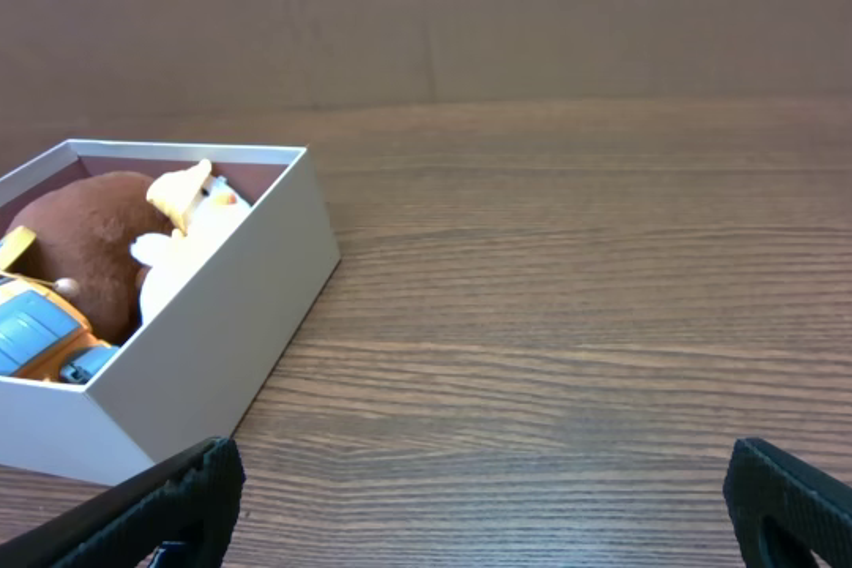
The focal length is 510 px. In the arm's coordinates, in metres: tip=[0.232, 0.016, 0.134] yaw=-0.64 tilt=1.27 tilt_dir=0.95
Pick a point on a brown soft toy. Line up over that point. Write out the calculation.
Brown soft toy: at (87, 220)
Going straight down, the gripper lands: below the picture
Error right in the picture ≈ -0.240 m
Error up in the picture ≈ 0.203 m
Picture right, in the arm's axes = (cos(yaw), sin(yaw)) = (cos(-0.64), sin(-0.64)) = (0.802, -0.597)
Picture up, in the arm's axes = (-sin(yaw), cos(yaw)) = (0.597, 0.802)
Move = error right × picture right + error up × picture up = -0.240 × (0.802, -0.597) + 0.203 × (0.597, 0.802) = (-0.071, 0.306) m
Target = tip + move = (0.232, 0.016) + (-0.071, 0.306) = (0.161, 0.322) m
Distance to move = √((-0.071)² + 0.306²) = 0.314 m
Lined up before moving (within 0.02 m)? 0.314 ≥ 0.02, so no
